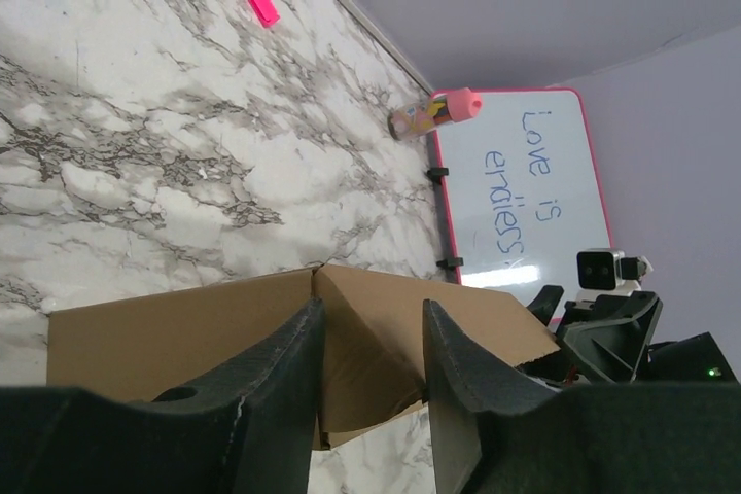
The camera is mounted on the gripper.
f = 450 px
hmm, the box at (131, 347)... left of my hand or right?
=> left
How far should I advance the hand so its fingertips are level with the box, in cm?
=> 1.1 cm
